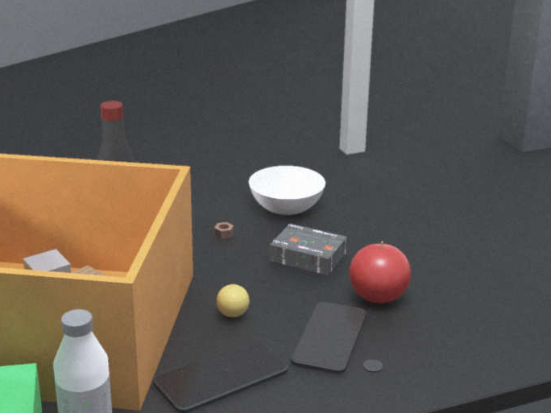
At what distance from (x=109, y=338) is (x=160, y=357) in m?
0.14

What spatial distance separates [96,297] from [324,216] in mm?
570

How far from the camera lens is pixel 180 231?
1262 mm

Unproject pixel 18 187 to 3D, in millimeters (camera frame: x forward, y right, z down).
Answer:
(1333, -354, -27)

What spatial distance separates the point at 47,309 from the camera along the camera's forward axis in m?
1.06

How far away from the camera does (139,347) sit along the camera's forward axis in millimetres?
1086

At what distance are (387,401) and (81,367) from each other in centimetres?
36.9

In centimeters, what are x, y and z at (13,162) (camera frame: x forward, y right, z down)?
(131.6, -35.7, -6.0)

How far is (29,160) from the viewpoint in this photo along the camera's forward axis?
1312 mm

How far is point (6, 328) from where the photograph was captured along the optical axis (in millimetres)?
1081

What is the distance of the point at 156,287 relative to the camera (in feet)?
3.77

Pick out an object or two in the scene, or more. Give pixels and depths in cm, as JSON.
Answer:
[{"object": "nut", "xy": [224, 230], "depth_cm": 146.5}, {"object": "phone", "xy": [219, 376], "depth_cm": 115.5}, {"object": "ball", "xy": [233, 300], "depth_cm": 125.7}, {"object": "bottle", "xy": [82, 380], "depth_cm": 96.7}]

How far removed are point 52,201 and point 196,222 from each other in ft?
0.85

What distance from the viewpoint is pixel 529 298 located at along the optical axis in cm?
133.5

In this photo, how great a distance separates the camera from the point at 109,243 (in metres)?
1.36
